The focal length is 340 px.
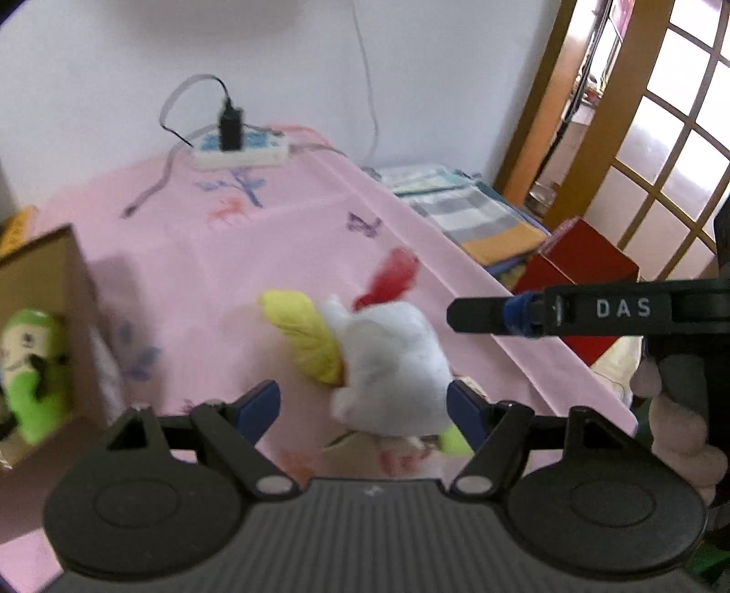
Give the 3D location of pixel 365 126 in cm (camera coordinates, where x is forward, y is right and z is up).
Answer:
(74.3, -2.7, 42.9)

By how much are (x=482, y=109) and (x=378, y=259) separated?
0.89 metres

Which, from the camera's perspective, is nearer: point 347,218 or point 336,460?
point 336,460

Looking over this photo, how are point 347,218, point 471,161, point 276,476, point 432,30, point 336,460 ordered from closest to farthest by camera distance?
point 276,476 → point 336,460 → point 347,218 → point 432,30 → point 471,161

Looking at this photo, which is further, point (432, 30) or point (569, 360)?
point (432, 30)

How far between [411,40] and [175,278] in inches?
28.67

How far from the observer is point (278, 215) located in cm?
41.9

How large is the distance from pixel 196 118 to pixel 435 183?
1.861 ft

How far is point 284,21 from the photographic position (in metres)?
0.43

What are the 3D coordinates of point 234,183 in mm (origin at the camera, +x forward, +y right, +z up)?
(458, -214, 182)

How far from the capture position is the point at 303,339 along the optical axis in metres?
0.27

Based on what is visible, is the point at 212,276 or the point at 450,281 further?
the point at 450,281

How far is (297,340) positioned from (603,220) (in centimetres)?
139.1

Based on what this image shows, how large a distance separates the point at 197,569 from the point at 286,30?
0.69 metres

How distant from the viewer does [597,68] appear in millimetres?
1114

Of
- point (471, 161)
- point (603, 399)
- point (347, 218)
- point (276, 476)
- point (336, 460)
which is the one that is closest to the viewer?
point (276, 476)

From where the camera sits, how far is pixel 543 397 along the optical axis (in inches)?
11.75

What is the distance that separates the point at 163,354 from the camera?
25.7cm

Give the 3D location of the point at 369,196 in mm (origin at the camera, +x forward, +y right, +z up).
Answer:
(486, -10, 159)

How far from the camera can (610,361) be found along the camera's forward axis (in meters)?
0.51

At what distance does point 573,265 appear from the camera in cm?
65.4

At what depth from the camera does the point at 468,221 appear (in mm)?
674

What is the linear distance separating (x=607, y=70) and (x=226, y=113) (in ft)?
6.23
